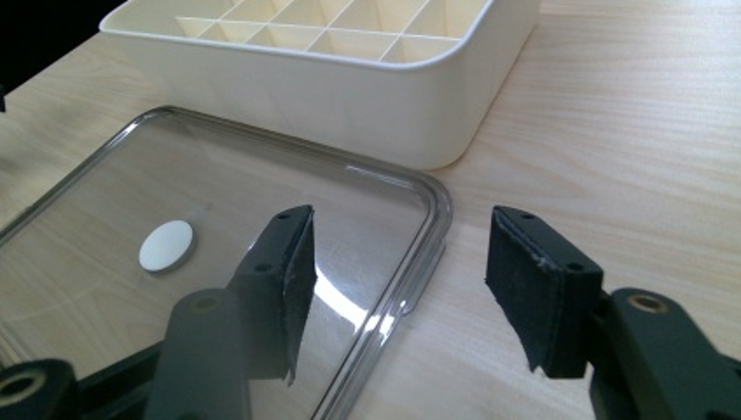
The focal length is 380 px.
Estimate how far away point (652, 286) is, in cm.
15.9
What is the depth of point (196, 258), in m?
0.225
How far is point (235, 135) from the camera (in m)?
0.288
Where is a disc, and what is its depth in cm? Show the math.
Location: (165, 245)
Endpoints: (144, 268), (188, 224)
Span in pixels = √((188 - 144)² + (268 - 224)²) = 62 px
Real span ≈ 3.5 cm
Distance from the camera = focal length · real span / span in pixels = 380 · 3.5 / 62 = 21.5 cm
